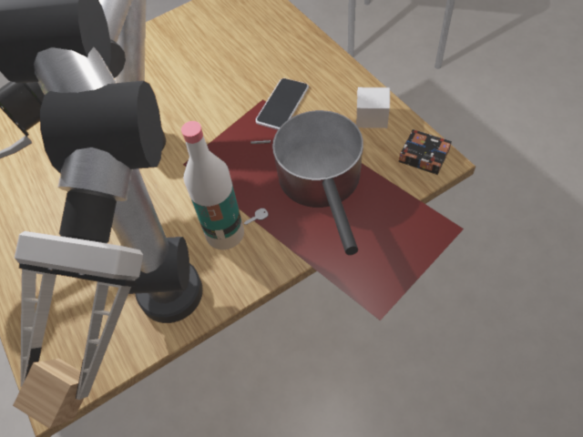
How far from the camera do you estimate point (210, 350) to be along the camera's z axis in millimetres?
1821

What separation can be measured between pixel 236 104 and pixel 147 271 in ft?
1.732

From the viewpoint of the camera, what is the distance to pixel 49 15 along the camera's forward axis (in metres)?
0.544

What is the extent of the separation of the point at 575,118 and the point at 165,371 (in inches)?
71.26

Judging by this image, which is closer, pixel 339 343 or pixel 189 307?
pixel 189 307

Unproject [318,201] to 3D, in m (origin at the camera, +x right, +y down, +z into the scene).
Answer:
(0.051, -0.032, 1.076)

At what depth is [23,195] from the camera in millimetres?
1162

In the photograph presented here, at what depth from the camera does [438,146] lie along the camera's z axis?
1120 millimetres

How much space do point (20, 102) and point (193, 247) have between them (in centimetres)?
39.4

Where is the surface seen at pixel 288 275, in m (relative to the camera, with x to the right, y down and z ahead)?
(-0.006, 0.104, 1.019)

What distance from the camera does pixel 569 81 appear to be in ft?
7.701

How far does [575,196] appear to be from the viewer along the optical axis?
204.9 centimetres

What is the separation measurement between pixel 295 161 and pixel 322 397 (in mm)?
878

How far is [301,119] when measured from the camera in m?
1.114

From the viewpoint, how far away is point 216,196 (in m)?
0.914

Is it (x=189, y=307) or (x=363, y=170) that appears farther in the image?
(x=363, y=170)

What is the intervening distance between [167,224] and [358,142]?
1.339 ft

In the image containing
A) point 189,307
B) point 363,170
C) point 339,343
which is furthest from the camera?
point 339,343

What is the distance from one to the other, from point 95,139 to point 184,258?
1.368ft

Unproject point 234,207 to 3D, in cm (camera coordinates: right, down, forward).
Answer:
(-10.0, -2.0, 98.0)

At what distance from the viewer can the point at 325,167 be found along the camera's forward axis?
114.0 centimetres

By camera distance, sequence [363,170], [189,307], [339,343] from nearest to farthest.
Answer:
[189,307] → [363,170] → [339,343]
